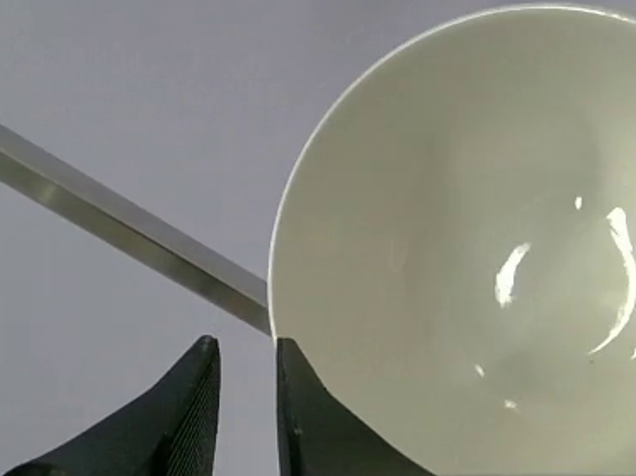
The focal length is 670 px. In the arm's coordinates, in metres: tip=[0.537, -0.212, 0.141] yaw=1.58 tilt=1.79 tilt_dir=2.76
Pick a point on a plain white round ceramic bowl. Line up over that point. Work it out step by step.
Plain white round ceramic bowl: pixel (572, 323)
Going straight down, the gripper lands at: (397, 429)
Offset right in the picture ≈ 0.037 m
Offset up in the picture ≈ 0.025 m
Picture right, in the arm's axes = (cos(yaw), sin(yaw)) = (cos(1.58), sin(1.58)) = (-0.009, 1.000)
Picture up, in the arm's axes = (-sin(yaw), cos(yaw)) = (-1.000, -0.009)
Move = offset right * picture right + offset up * picture up = 0.037 * (-0.009, 1.000) + 0.025 * (-1.000, -0.009) = (-0.025, 0.037) m
New position = tip + move = (0.537, -0.212) + (-0.025, 0.037) = (0.512, -0.175) m
Length of the move = sqrt((-0.025)^2 + 0.037^2) = 0.045 m
Lined up before moving (within 0.02 m)? 0.045 >= 0.02, so no
